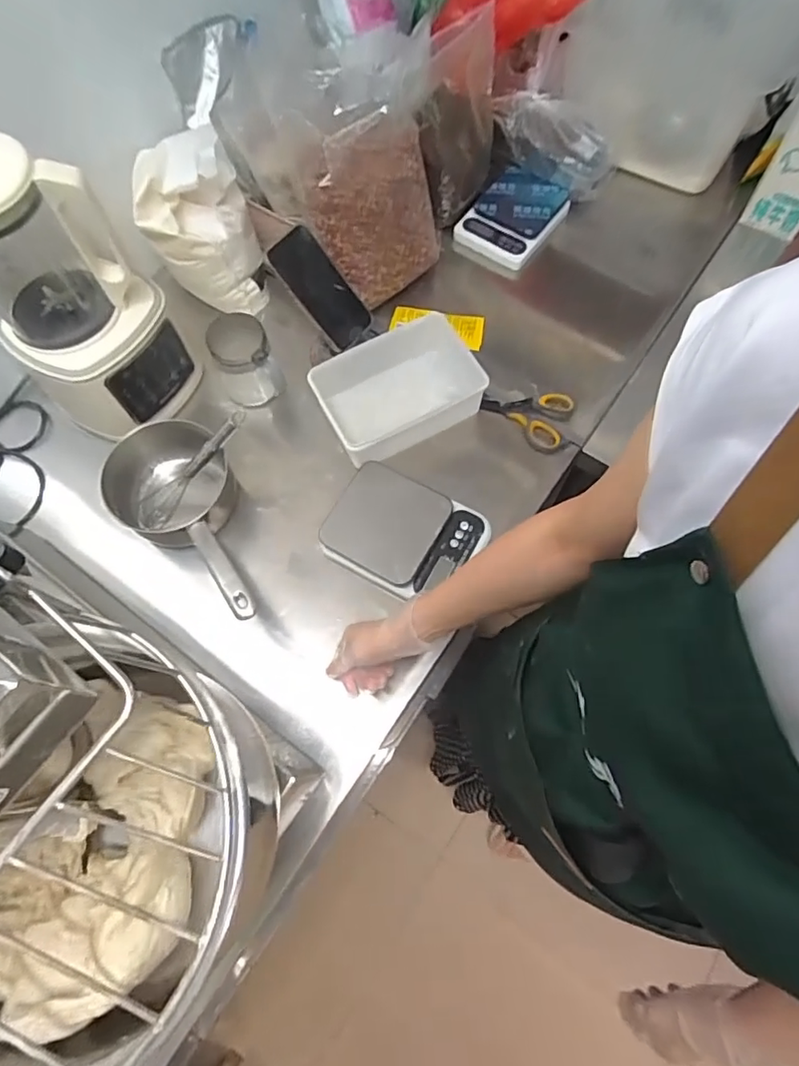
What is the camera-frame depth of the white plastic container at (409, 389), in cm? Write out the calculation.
Edge pixels: (330, 425), (472, 354)
Real size across the view ≈ 22.5 cm
Size in the image = √((472 − 330)² + (425 − 354)²) = 159 px
Focal length ≈ 560 px
Distance from the camera = focal length × real size / size in the image = 560 × 22.5 / 159 = 79.2 cm
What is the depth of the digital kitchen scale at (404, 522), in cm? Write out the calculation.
Edge pixels: (343, 490), (466, 562)
Real size across the view ≈ 18.7 cm
Size in the image = √((466 − 343)² + (562 − 490)²) = 143 px
Distance from the camera = focal length × real size / size in the image = 560 × 18.7 / 143 = 73.2 cm
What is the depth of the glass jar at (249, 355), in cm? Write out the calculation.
Edge pixels: (226, 314), (263, 407)
Real size across the view ≈ 14.5 cm
Size in the image = √((263 − 226)² + (407 − 314)²) = 100 px
Distance from the camera = focal length × real size / size in the image = 560 × 14.5 / 100 = 81.2 cm
